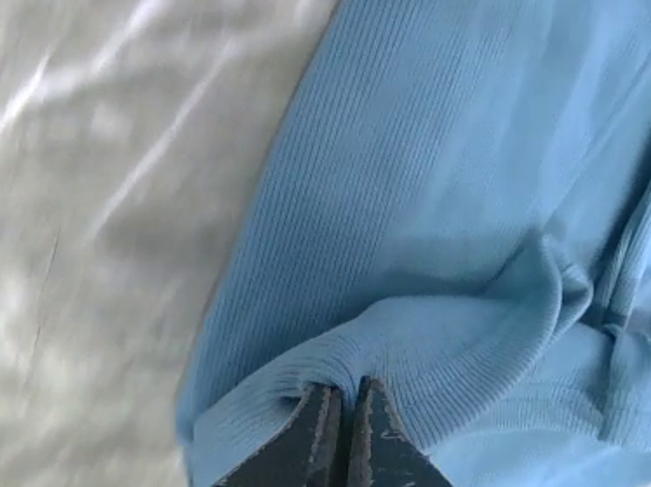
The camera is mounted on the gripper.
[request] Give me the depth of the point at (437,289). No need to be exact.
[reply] ~21 cm
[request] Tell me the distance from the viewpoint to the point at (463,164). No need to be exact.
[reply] ~20 cm
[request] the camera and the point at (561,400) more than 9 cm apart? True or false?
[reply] true
